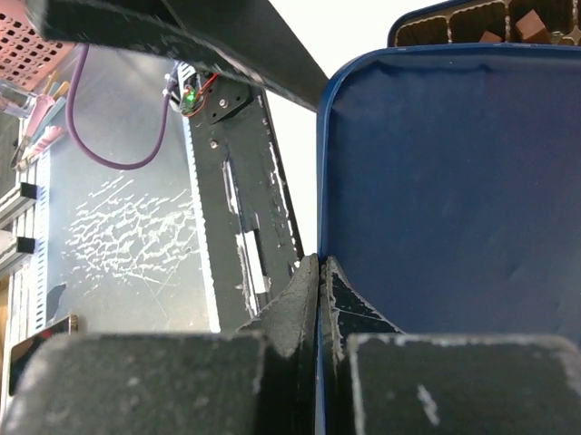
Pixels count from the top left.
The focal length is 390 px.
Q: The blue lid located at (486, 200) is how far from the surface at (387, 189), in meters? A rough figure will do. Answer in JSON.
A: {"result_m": 0.05}
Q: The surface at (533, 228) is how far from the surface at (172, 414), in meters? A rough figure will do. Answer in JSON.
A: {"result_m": 0.18}
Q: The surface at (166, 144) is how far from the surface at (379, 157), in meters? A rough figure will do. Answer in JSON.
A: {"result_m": 0.47}
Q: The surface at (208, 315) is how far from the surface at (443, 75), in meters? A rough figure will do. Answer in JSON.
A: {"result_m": 0.37}
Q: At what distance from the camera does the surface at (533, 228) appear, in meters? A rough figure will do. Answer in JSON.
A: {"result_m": 0.17}
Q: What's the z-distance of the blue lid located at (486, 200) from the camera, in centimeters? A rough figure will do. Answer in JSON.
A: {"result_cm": 16}
